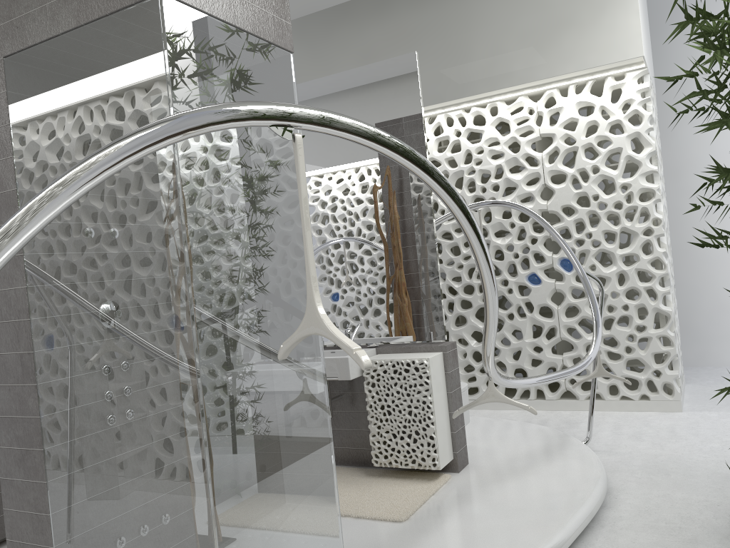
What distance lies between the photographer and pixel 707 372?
23.8ft

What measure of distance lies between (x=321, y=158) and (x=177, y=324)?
2.73 meters

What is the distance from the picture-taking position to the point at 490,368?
311 centimetres

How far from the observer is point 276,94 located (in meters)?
2.71

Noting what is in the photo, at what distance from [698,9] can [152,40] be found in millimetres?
2246

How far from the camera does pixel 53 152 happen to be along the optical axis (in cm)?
246

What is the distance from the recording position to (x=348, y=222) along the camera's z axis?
462cm

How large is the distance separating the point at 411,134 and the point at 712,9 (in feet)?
17.2

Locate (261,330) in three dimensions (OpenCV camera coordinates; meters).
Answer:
(-0.41, 0.22, 2.47)

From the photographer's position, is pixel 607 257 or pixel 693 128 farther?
pixel 693 128

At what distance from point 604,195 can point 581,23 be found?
1.55 meters

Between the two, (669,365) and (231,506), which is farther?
(669,365)

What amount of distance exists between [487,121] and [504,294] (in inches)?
69.0

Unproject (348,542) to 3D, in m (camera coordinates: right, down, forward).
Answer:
(-0.08, 1.39, 3.27)

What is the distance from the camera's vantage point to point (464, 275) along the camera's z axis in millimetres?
6583

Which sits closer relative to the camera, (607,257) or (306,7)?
(306,7)

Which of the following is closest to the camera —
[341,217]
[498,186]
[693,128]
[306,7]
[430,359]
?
[430,359]

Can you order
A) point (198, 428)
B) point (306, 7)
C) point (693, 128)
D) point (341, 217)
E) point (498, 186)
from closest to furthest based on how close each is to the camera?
point (198, 428) < point (341, 217) < point (306, 7) < point (498, 186) < point (693, 128)

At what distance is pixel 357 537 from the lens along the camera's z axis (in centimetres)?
332

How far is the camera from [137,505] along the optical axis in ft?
7.65

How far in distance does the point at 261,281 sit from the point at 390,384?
6.00 ft

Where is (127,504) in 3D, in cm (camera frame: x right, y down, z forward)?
(-89, 86, 236)

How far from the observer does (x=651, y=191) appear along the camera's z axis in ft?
18.9
